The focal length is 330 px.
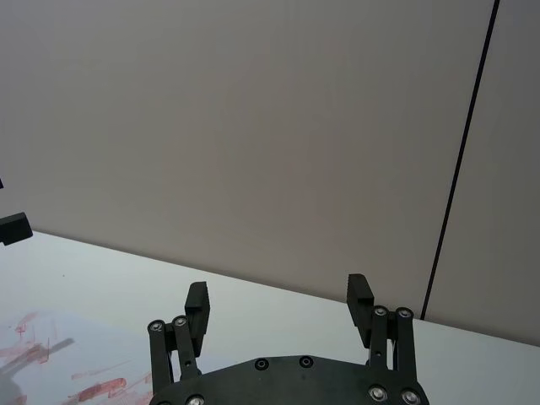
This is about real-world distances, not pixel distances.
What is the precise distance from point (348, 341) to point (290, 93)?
0.972 ft

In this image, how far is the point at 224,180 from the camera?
447 millimetres

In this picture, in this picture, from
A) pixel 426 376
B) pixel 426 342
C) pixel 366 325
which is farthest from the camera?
pixel 426 342

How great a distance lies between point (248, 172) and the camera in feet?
1.415

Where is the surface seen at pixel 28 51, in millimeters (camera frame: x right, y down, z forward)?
(-345, -218, 476)

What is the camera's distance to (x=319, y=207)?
41.6 centimetres

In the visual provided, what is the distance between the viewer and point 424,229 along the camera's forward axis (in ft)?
1.244

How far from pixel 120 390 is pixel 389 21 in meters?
0.446

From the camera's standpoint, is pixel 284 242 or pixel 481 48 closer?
pixel 481 48

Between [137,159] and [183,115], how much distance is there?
108 mm

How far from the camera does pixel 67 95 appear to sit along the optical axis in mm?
482

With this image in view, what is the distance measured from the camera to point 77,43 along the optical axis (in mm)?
442

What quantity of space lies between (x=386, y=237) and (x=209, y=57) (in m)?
0.300

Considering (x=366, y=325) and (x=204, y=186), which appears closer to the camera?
(x=366, y=325)

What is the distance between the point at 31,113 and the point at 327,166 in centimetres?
47.1

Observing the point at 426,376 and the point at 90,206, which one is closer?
the point at 426,376

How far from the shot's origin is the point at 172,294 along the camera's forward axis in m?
0.466

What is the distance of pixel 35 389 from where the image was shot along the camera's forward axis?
32.6 centimetres

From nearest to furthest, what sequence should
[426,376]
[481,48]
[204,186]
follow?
1. [481,48]
2. [426,376]
3. [204,186]

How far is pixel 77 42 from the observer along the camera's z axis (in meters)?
0.442

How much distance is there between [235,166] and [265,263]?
147 millimetres

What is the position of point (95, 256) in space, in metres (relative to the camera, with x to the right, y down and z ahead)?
(-0.281, 0.089, 0.542)

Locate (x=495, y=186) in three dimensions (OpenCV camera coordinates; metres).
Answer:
(0.232, -0.017, 0.335)
